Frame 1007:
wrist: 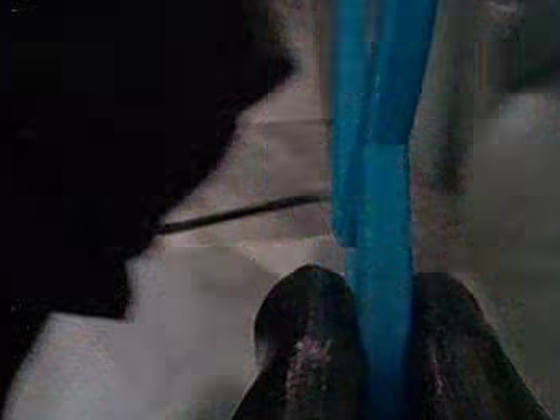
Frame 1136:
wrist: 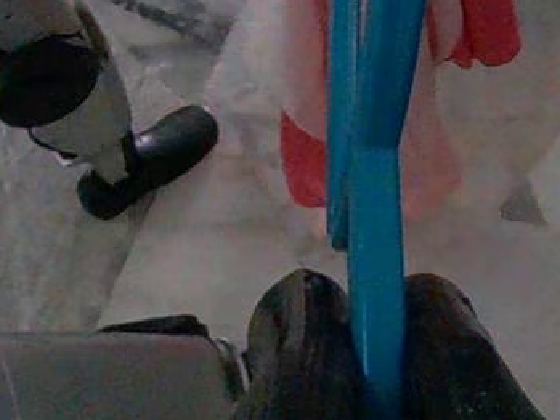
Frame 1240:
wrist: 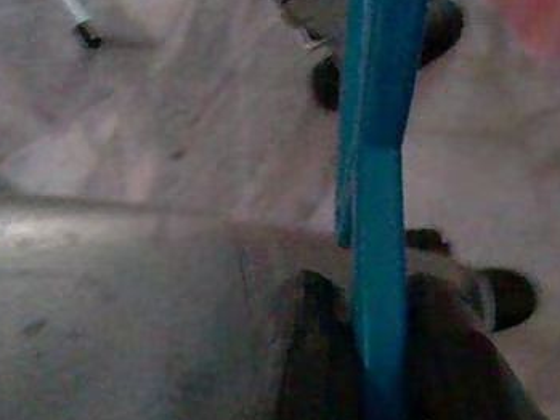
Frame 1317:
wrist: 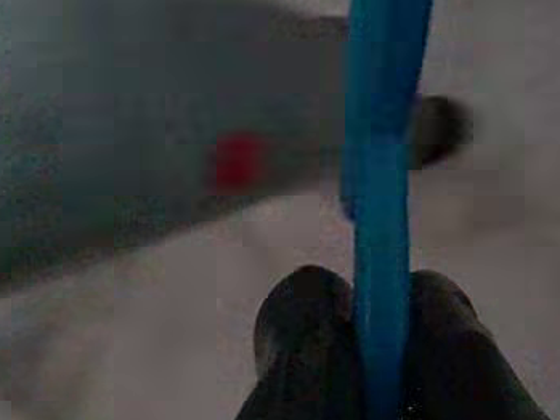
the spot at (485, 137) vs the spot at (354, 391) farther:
spot at (485, 137)
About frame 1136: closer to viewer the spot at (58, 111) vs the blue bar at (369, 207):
blue bar at (369, 207)
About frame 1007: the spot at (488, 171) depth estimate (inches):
21.0
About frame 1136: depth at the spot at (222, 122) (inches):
30.6
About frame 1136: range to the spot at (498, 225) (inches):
27.9
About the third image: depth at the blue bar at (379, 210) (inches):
3.2
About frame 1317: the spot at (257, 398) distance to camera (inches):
2.7
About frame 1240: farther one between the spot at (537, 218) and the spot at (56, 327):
spot at (537, 218)
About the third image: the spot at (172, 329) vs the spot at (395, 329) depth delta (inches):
3.1
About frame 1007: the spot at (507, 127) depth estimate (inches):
20.6
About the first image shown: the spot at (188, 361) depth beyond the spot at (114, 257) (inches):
16.8
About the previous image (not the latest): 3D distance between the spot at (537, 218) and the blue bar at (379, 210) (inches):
24.1
